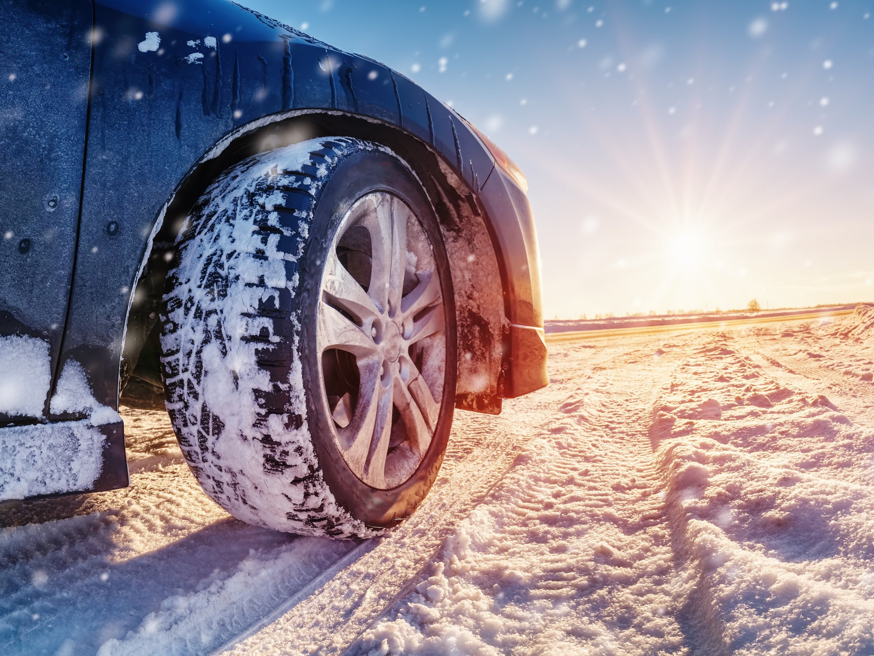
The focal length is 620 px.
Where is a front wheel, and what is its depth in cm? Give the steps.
Location: (312, 340)
Endpoints: (312, 141), (312, 532)
Span in pixels = 532 - 141 = 391 px
Actual span ≈ 55.7 cm
Distance from the camera = focal length * actual span / span in pixels = 620 * 55.7 / 391 = 88.3 cm
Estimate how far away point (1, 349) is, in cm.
72.1
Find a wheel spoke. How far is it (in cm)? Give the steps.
Location: (397, 253)
Endpoints: (393, 315), (399, 200)
Span in pixels = sqrt((399 - 393)^2 + (315 - 200)^2) = 115 px
Actual span ≈ 20.2 cm
Distance from the camera = focal length * actual span / span in pixels = 620 * 20.2 / 115 = 108.9 cm
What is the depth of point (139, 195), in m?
0.799
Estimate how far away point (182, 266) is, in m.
0.866
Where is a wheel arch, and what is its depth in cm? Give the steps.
Location: (441, 194)
Endpoints: (150, 239), (504, 265)
Span in pixels = sqrt((504 - 150)^2 + (265 - 239)^2) = 355 px
Actual span ≈ 70.0 cm
Distance from the camera = focal length * actual span / span in pixels = 620 * 70.0 / 355 = 122.3 cm
